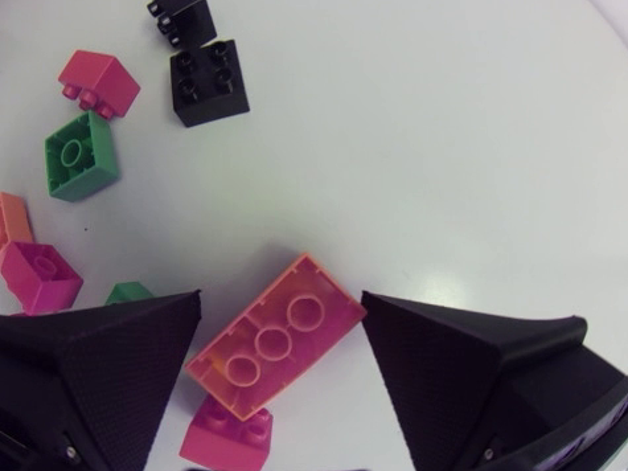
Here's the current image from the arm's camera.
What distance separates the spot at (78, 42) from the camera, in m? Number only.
0.122
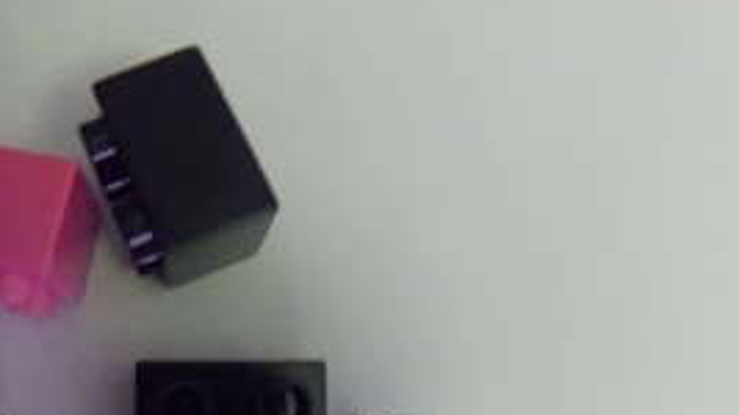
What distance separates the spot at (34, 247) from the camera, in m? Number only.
0.082
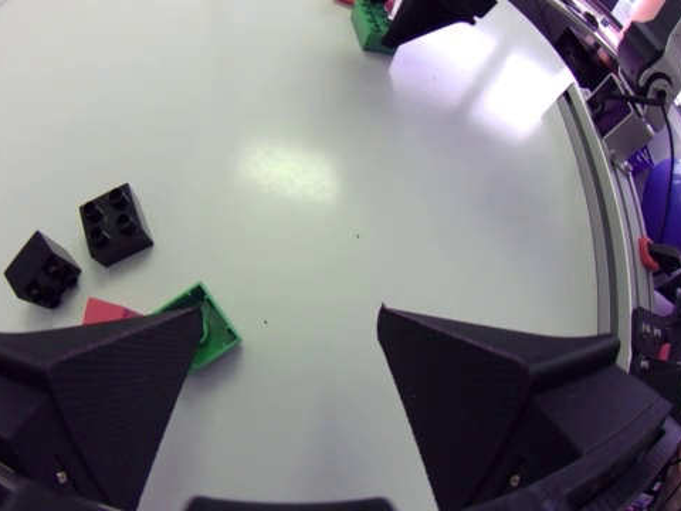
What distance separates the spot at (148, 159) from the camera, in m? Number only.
0.161
